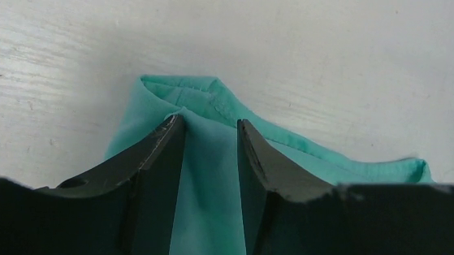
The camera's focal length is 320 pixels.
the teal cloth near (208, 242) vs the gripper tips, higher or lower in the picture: lower
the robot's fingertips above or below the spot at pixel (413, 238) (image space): above
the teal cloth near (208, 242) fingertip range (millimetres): 77
